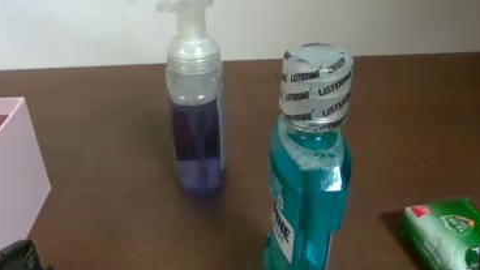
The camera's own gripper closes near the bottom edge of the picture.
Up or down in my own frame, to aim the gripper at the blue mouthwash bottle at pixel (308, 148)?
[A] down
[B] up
A
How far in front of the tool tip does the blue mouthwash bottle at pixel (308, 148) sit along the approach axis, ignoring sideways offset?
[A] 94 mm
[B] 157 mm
A
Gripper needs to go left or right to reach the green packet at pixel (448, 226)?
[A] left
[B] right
B
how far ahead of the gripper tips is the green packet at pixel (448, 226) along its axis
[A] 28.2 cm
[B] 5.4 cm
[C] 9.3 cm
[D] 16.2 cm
D
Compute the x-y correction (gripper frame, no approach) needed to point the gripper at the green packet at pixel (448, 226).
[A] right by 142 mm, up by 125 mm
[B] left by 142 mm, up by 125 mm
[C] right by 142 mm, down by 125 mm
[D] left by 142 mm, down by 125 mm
C
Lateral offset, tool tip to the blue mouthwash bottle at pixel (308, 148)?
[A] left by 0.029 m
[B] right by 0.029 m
B
